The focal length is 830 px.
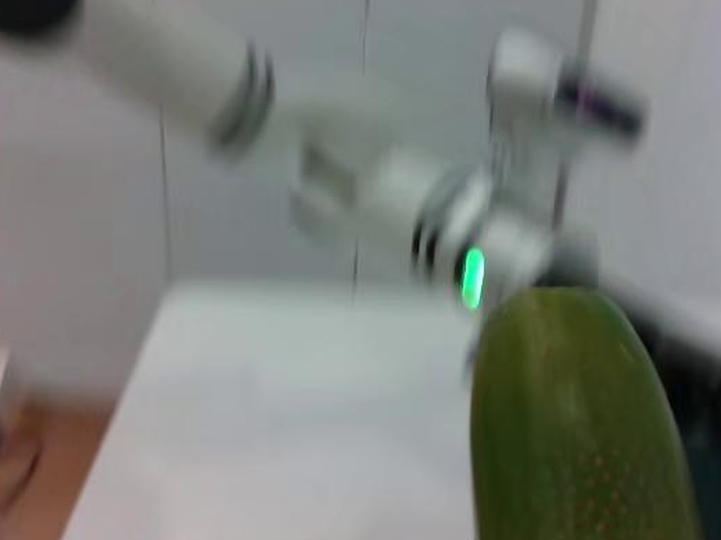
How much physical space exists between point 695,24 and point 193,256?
3.106 feet

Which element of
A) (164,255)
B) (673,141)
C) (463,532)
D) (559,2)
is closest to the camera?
(463,532)

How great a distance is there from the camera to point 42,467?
1.528 metres

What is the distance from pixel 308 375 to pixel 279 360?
3.1 centimetres

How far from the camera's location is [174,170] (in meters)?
1.444

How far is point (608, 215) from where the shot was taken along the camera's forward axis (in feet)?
3.786

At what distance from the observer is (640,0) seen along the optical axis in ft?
3.456

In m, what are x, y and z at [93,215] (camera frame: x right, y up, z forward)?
(-0.475, 0.097, 1.507)

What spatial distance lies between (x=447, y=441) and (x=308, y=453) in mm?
106

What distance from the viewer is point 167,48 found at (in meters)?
0.423

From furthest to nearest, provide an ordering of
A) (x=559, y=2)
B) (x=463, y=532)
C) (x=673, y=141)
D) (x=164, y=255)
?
(x=164, y=255)
(x=559, y=2)
(x=673, y=141)
(x=463, y=532)

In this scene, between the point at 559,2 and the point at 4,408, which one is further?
the point at 4,408

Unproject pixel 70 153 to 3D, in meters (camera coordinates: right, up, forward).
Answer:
(-0.497, 0.201, 1.458)

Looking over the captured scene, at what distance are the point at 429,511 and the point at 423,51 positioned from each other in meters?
0.877

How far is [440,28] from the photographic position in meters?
1.262

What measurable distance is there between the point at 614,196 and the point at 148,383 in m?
0.724

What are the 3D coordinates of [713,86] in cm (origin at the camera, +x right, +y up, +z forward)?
(37.3, 19.5, 87.5)

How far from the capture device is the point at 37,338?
5.339 feet

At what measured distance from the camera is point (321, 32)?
127.6cm

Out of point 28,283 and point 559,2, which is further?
point 28,283

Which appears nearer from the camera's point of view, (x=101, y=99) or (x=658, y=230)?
(x=658, y=230)

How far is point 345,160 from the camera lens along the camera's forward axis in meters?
0.475

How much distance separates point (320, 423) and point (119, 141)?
944mm
